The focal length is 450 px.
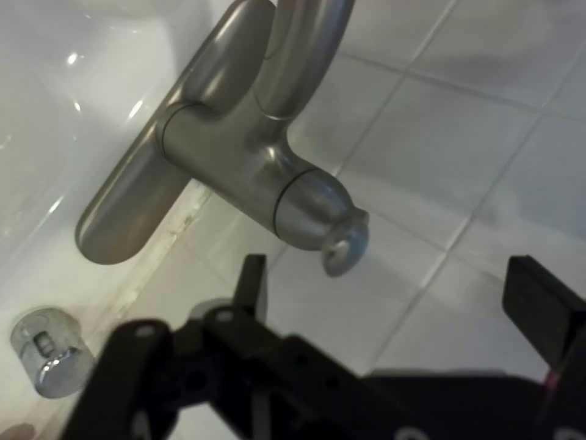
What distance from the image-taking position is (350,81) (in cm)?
38.6

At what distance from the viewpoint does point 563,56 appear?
0.292 metres

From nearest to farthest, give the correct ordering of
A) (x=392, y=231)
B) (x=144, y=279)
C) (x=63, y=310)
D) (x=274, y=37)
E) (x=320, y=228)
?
(x=274, y=37) < (x=320, y=228) < (x=392, y=231) < (x=63, y=310) < (x=144, y=279)

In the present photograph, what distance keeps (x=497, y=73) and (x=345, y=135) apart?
0.393 ft

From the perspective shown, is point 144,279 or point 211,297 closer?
point 211,297

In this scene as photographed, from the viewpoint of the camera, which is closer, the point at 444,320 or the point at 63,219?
the point at 444,320

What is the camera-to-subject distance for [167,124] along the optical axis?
1.169 ft

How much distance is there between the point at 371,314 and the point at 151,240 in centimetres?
22.1

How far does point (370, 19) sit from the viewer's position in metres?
0.399

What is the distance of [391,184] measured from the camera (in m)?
0.329

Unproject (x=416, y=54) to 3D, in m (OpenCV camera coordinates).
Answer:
(0.099, -0.133, 0.358)

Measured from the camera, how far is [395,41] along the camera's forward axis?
0.375 metres

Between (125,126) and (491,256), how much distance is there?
0.286 m

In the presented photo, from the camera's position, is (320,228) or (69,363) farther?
(69,363)

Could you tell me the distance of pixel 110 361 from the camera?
9.7cm

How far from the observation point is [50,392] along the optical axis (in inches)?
13.17

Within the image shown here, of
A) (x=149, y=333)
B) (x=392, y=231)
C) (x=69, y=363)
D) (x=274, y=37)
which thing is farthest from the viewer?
(x=69, y=363)

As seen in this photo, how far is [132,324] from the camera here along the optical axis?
0.352 ft

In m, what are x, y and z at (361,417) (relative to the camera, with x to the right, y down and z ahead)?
(0.011, 0.032, 0.073)

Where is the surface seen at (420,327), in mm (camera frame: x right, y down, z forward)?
(81, 68, 281)

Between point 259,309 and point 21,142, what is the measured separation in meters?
0.283

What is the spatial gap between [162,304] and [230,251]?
8.5 centimetres

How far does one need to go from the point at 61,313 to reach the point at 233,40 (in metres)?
0.271
